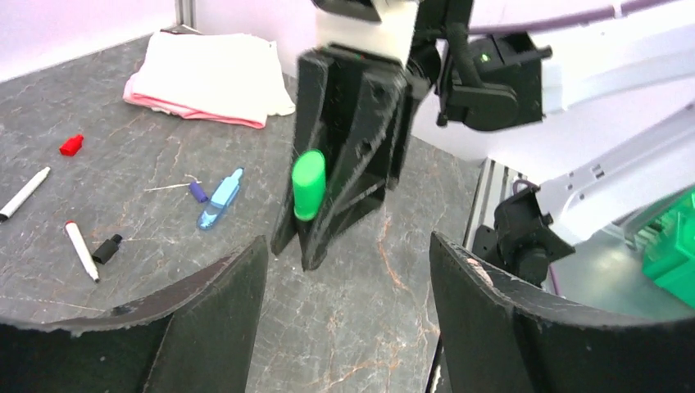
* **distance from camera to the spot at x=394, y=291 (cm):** 44.9
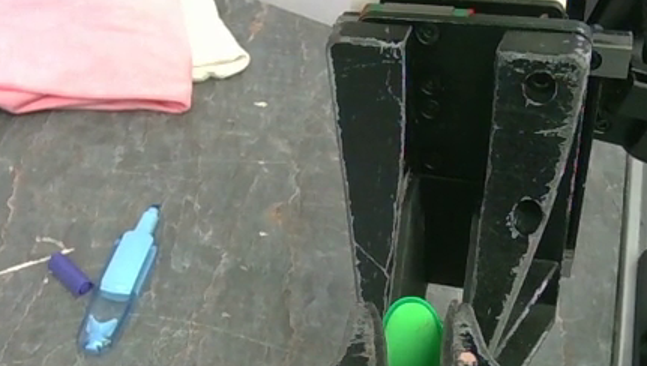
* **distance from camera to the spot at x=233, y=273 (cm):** 44.9
